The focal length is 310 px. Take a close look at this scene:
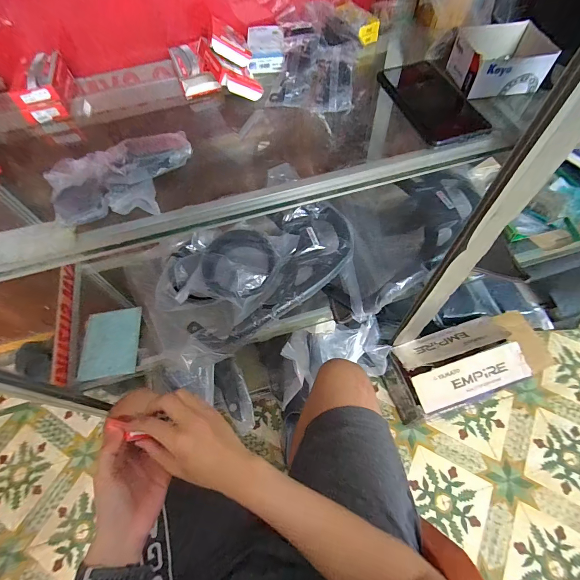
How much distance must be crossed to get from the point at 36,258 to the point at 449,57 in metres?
0.584

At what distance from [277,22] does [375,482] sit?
0.721 metres

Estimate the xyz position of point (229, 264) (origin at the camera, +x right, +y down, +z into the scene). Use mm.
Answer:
(-133, -56, 692)

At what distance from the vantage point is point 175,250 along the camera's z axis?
28.60 inches

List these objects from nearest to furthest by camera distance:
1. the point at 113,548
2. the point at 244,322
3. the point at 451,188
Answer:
the point at 113,548 → the point at 244,322 → the point at 451,188

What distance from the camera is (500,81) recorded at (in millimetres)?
398

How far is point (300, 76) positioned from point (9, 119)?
0.477 meters

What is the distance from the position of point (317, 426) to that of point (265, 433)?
1.685 ft

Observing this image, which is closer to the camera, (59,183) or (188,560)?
(59,183)

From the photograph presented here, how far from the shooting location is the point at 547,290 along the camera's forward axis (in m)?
1.035

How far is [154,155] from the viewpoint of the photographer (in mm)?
365

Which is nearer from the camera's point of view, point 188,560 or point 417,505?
point 188,560

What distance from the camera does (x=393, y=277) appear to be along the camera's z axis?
0.622 m

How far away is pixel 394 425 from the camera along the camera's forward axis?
975 millimetres

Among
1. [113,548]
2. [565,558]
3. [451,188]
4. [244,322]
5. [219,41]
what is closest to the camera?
[113,548]

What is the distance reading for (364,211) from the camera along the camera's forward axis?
29.89 inches

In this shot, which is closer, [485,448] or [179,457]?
[179,457]

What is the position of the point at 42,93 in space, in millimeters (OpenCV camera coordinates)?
(-333, -264, 424)

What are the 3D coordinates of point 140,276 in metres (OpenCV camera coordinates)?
(-0.364, -0.032, 0.765)

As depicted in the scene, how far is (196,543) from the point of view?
16.86 inches

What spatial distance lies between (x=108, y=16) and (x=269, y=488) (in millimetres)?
844

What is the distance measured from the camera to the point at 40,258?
1.103 feet

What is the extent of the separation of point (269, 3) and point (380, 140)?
338mm
